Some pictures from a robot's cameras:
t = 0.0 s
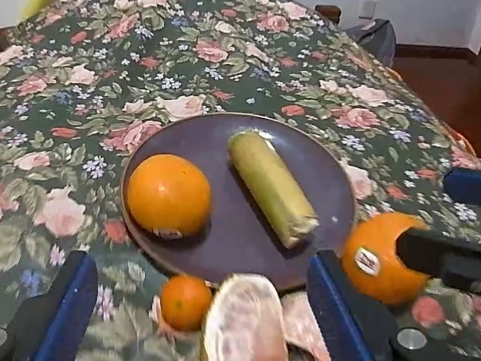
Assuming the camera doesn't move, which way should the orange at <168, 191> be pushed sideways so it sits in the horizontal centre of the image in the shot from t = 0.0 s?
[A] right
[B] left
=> [A] right
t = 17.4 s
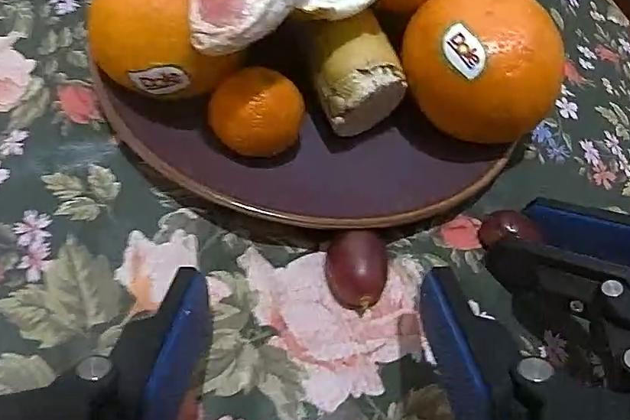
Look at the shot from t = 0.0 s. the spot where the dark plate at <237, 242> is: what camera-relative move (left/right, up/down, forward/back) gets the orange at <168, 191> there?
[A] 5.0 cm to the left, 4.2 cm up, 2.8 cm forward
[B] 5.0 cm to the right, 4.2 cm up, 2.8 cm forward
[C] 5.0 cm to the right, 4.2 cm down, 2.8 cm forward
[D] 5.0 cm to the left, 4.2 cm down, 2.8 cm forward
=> [C] 5.0 cm to the right, 4.2 cm down, 2.8 cm forward
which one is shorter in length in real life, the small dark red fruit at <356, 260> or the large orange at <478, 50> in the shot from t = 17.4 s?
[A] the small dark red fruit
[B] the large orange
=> [A] the small dark red fruit
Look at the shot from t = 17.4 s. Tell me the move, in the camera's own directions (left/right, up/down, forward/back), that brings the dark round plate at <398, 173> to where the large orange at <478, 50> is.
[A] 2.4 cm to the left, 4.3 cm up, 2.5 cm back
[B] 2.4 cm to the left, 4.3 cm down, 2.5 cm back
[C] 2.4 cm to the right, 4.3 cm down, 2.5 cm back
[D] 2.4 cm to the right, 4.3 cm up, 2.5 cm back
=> [D] 2.4 cm to the right, 4.3 cm up, 2.5 cm back
